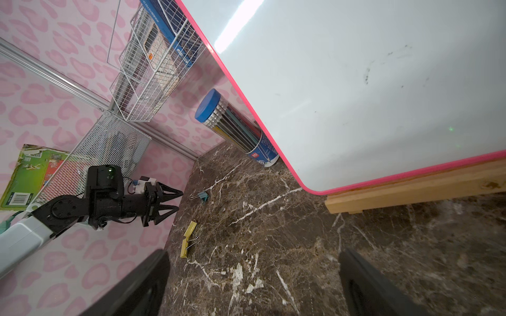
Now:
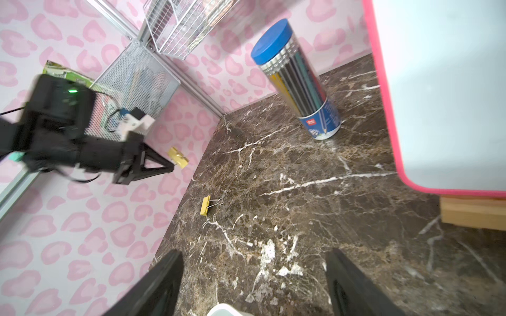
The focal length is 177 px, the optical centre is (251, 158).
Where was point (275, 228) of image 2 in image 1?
[242, 252]
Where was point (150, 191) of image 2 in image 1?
[131, 246]
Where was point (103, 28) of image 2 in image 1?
[77, 105]
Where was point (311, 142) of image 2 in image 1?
[262, 170]
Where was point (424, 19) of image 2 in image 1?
[267, 96]
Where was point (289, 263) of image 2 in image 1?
[253, 280]
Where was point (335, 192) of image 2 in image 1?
[281, 208]
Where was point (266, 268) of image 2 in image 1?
[237, 291]
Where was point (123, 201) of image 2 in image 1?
[103, 262]
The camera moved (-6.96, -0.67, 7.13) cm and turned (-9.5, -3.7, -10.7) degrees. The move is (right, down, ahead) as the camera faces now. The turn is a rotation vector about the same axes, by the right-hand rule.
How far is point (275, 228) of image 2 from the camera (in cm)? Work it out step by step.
In image 1: (242, 252)
Lens distortion: small, but non-square pixels can throw off triangulation
Depth ≈ 34.0 cm
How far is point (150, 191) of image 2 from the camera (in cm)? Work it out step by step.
In image 1: (131, 246)
Lens distortion: small, but non-square pixels can throw off triangulation
Depth ≈ 66.9 cm
